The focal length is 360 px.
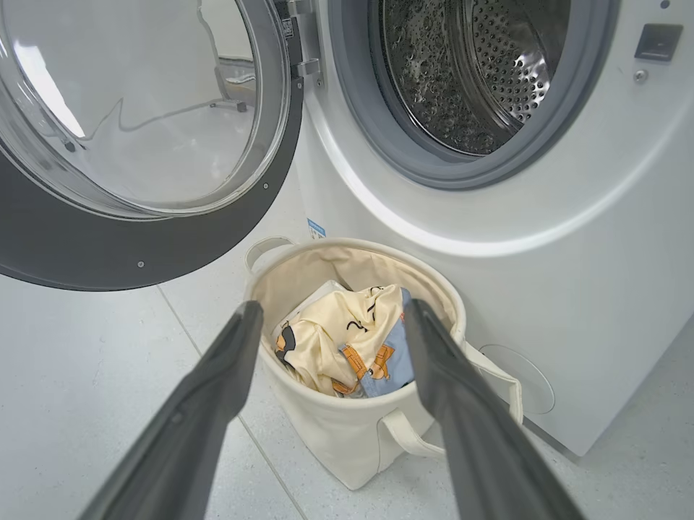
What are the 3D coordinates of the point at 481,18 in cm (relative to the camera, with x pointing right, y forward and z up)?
(25.0, 66.3, 45.1)

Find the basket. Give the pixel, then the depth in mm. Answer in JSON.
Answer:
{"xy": [343, 440], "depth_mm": 381}

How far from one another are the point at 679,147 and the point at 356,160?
402 millimetres

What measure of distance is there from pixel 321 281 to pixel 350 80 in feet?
1.03

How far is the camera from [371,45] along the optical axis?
1.663 feet

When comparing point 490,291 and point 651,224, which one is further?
point 490,291

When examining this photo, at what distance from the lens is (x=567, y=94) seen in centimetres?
29.5

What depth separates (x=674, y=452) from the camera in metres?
0.47

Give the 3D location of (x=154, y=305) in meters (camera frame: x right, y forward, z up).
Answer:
(-0.458, 0.826, -0.110)

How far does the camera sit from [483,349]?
1.655ft

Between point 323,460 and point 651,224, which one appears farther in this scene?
point 323,460

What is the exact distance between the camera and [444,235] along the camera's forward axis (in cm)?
48.9

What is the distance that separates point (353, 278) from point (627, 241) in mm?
382

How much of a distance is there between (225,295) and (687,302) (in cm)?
78.1

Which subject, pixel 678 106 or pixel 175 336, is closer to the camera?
pixel 678 106

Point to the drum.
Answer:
[465,71]

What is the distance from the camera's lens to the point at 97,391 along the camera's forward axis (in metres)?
0.64

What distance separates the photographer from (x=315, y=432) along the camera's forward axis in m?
0.41

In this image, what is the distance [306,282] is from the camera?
1.938 feet
